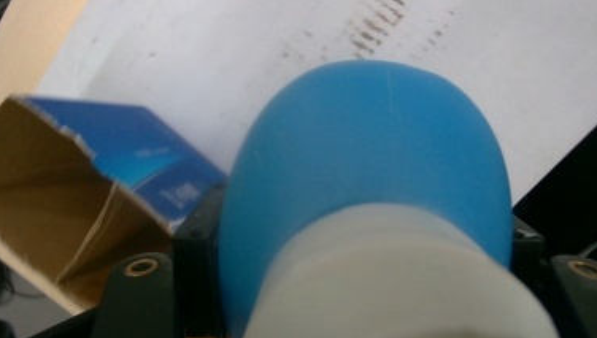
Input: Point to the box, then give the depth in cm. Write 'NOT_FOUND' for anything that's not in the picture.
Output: (72, 183), 35.8 cm
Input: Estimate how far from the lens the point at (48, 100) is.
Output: 27.4 cm.
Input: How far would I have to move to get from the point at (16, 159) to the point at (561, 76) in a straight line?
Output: 50.8 cm.
